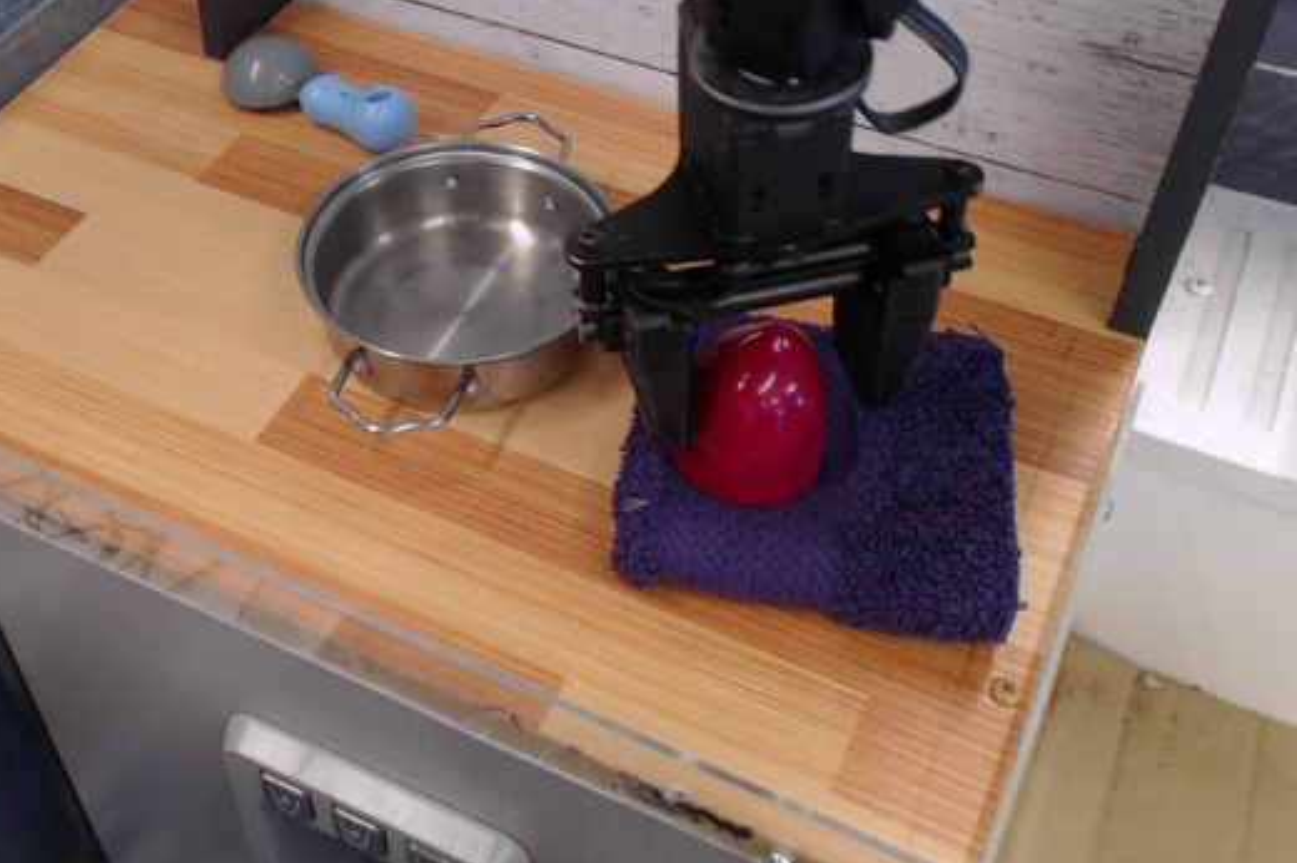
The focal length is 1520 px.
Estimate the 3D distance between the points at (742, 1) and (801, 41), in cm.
1.5
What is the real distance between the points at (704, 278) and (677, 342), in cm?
1.9
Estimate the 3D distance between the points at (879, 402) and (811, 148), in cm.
9.1
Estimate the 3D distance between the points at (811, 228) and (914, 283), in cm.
3.4
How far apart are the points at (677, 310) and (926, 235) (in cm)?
6.5
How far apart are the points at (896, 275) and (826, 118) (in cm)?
5.5
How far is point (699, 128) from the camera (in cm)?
36.3
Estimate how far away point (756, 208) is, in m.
0.349
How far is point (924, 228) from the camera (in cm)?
37.2
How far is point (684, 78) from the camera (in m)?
0.368
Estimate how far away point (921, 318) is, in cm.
38.0
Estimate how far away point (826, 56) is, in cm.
32.1
